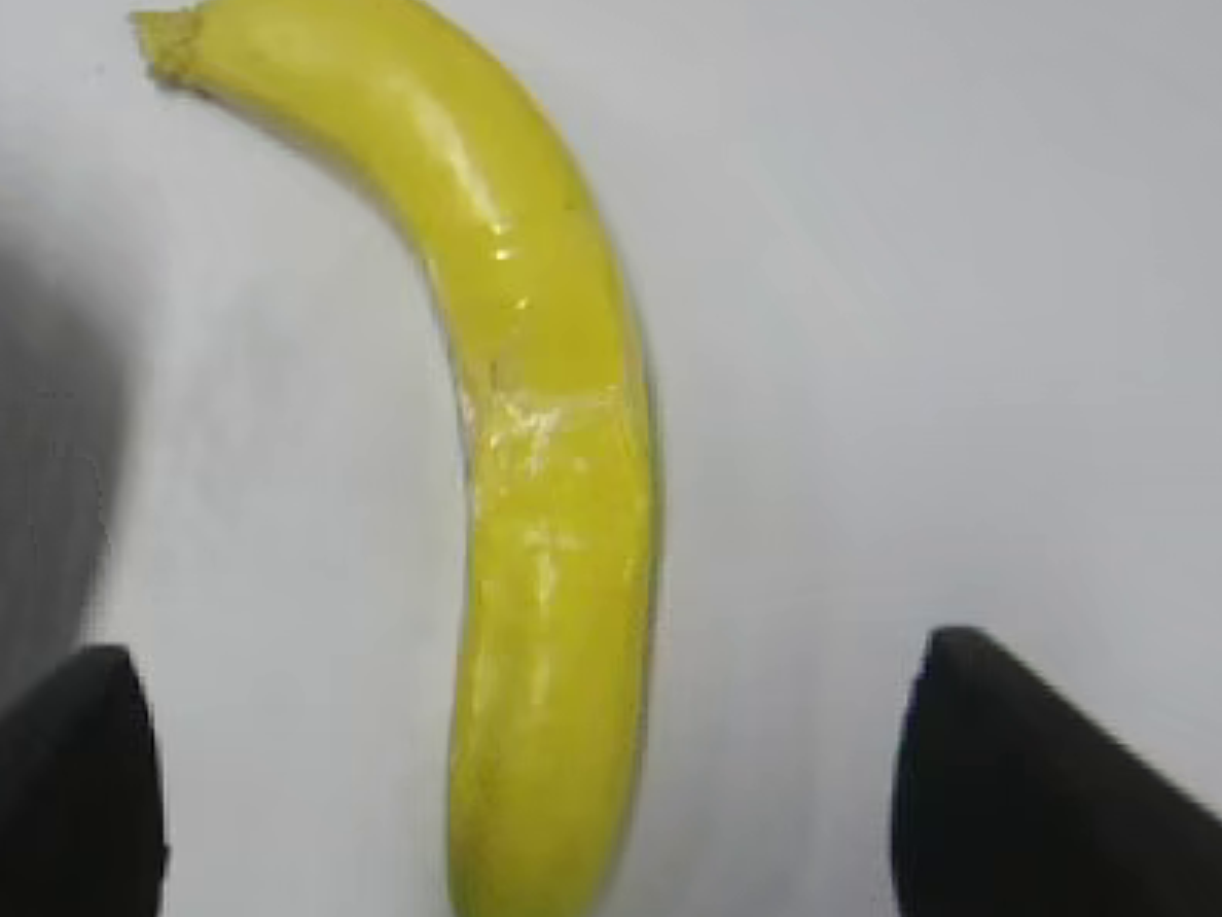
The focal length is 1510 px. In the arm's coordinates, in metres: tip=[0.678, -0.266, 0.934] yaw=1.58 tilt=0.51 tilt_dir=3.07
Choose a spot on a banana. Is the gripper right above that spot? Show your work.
Banana: pixel (544, 477)
Where the gripper would land: (495, 673)
Offset right in the picture: about 0.007 m
Offset up in the picture: about 0.030 m
Picture right, in the arm's axes = (cos(yaw), sin(yaw)) = (cos(1.58), sin(1.58)) = (-0.009, 1.000)
Picture up, in the arm's axes = (-sin(yaw), cos(yaw)) = (-1.000, -0.009)
Move = offset right * picture right + offset up * picture up = 0.007 * (-0.009, 1.000) + 0.030 * (-1.000, -0.009) = (-0.030, 0.007) m
New position = tip + move = (0.678, -0.266) + (-0.030, 0.007) = (0.648, -0.259) m
Length of the move = sqrt((-0.030)^2 + 0.007^2) = 0.031 m
Lined up (within 0.02 m)? 0.031 >= 0.02, so no
